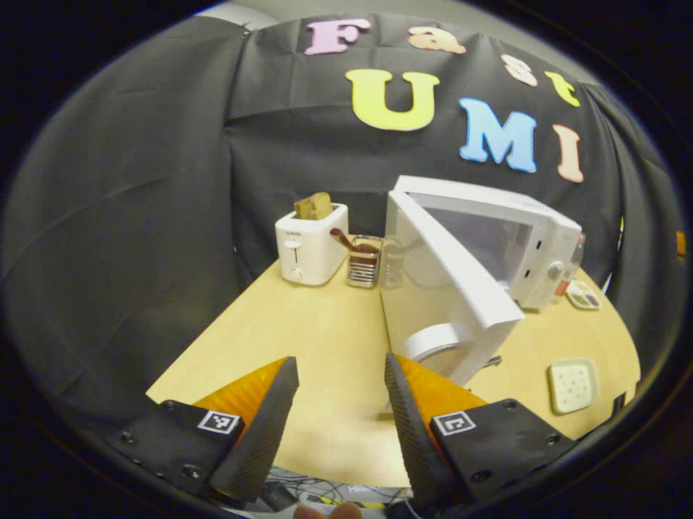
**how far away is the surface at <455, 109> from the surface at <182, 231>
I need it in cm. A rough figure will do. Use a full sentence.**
The surface at <455, 109> lies at a distance from the surface at <182, 231> of about 112 centimetres.

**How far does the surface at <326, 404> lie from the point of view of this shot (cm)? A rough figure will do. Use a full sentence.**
The distance between the lens and the surface at <326, 404> is 27 centimetres.

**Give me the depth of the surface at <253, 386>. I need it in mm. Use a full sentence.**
Seen from the camera, the surface at <253, 386> lies at a depth of 96 millimetres.

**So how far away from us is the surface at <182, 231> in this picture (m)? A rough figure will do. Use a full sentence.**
The estimated depth of the surface at <182, 231> from the camera is 0.64 metres.

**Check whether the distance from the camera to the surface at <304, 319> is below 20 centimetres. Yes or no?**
No.

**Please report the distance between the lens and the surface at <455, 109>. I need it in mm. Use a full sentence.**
From where the picture was taken, the surface at <455, 109> is about 626 millimetres away.

